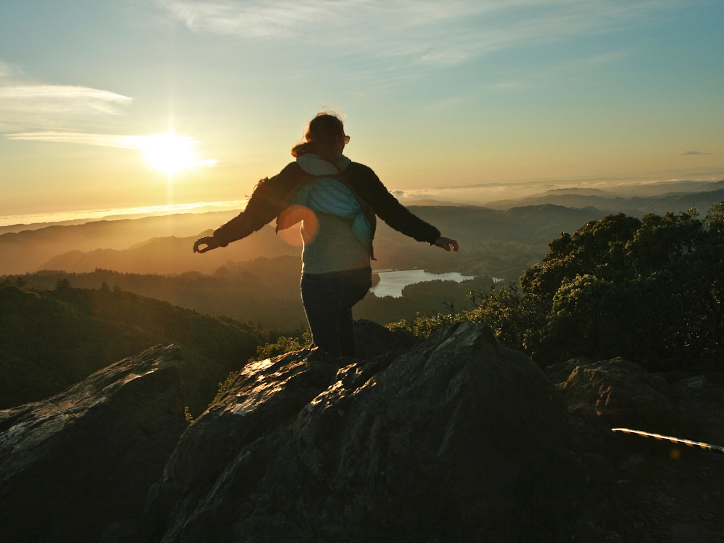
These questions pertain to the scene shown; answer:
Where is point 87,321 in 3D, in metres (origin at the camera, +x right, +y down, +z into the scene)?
(-35.72, 6.54, 61.32)

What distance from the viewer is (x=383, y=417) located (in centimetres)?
339

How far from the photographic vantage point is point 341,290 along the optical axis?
4.44m

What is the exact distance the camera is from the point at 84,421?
5.28 metres

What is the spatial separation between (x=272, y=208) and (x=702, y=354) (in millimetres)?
11468

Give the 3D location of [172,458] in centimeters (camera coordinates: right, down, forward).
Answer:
(-172, 169, 426)

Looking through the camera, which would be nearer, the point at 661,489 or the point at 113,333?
the point at 661,489

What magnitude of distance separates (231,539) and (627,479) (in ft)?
12.6

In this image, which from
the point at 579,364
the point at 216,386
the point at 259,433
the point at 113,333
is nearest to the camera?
the point at 259,433

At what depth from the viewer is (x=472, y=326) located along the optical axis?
3.87 m

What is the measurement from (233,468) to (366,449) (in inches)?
48.6

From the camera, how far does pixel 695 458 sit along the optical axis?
17.1 feet

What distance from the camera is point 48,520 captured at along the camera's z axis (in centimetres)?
460

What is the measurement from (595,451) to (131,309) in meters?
75.9

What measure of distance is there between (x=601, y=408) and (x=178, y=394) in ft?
17.7

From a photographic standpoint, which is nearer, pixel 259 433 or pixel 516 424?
pixel 516 424

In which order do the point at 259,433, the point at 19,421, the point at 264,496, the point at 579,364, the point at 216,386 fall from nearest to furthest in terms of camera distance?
the point at 264,496 < the point at 259,433 < the point at 19,421 < the point at 579,364 < the point at 216,386

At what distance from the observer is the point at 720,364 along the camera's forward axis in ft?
33.9

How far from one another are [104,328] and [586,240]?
6221 centimetres

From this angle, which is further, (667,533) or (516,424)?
(667,533)

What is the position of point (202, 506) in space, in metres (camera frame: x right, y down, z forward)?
(-1.24, 1.83, 3.66)

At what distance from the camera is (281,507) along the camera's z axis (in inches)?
135

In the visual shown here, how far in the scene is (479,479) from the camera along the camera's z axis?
301cm
